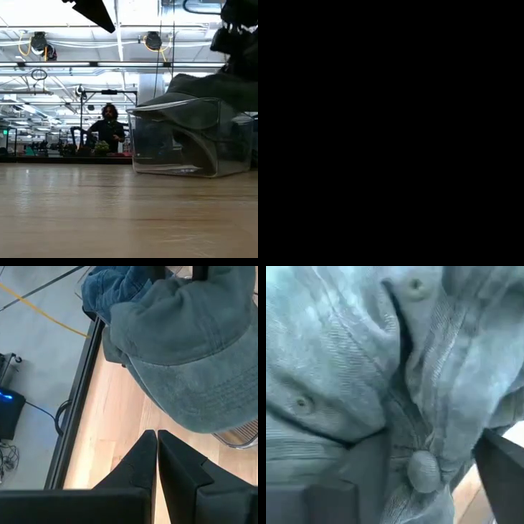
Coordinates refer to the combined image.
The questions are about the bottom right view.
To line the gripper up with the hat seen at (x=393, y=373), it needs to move 1.6 centimeters left.
